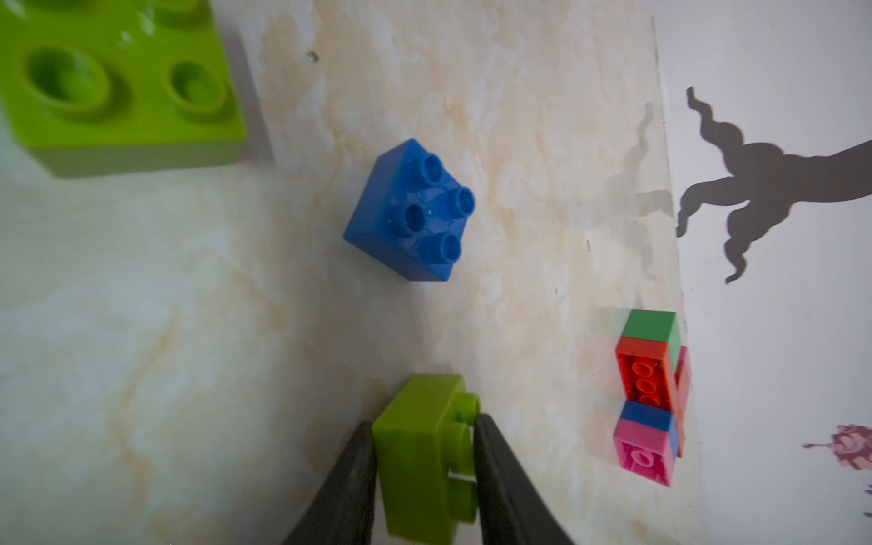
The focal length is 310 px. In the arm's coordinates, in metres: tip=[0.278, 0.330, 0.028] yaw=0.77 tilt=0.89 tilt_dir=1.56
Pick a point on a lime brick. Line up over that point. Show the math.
Lime brick: pixel (424, 448)
Where the gripper would land: (426, 436)
Error right in the picture ≈ -0.011 m
Error up in the picture ≈ 0.003 m
Picture right, in the arm's axes = (cos(yaw), sin(yaw)) = (cos(0.77), sin(0.77)) = (0.718, 0.696)
Picture up, in the arm's axes = (-sin(yaw), cos(yaw)) = (-0.696, 0.718)
Move = error right × picture right + error up × picture up = -0.011 × (0.718, 0.696) + 0.003 × (-0.696, 0.718) = (-0.010, -0.006) m
Goal = tip + move = (0.278, 0.330) + (-0.010, -0.006) = (0.268, 0.324) m
Distance to move = √((-0.010)² + (-0.006)²) = 0.012 m
Lined up already (within 0.02 m)? 0.012 < 0.02, so yes
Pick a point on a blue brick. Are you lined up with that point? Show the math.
Blue brick: pixel (410, 212)
Where the gripper would land: (426, 436)
Error right in the picture ≈ -0.013 m
Error up in the picture ≈ 0.063 m
Picture right, in the arm's axes = (cos(yaw), sin(yaw)) = (cos(0.77), sin(0.77)) = (0.718, 0.696)
Picture up, in the arm's axes = (-sin(yaw), cos(yaw)) = (-0.696, 0.718)
Move = error right × picture right + error up × picture up = -0.013 × (0.718, 0.696) + 0.063 × (-0.696, 0.718) = (-0.053, 0.036) m
Goal = tip + move = (0.278, 0.330) + (-0.053, 0.036) = (0.225, 0.366) m
Distance to move = √((-0.053)² + 0.036²) = 0.064 m
Lined up (within 0.02 m)? 0.064 ≥ 0.02, so no
